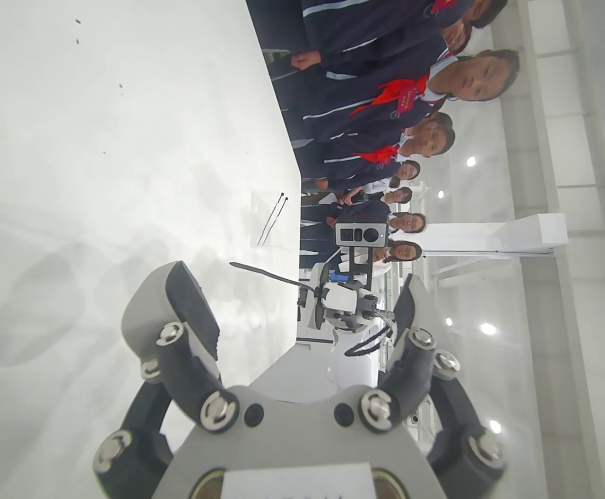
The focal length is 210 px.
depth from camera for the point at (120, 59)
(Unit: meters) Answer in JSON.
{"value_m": 0.135}

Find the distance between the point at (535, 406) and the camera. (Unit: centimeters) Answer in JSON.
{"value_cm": 225.0}

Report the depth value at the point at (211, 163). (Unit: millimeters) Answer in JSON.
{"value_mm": 247}

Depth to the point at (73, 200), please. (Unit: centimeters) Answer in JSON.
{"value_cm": 11.5}

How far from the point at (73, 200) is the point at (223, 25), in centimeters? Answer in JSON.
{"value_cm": 28.7}

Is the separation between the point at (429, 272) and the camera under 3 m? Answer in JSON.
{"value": false}

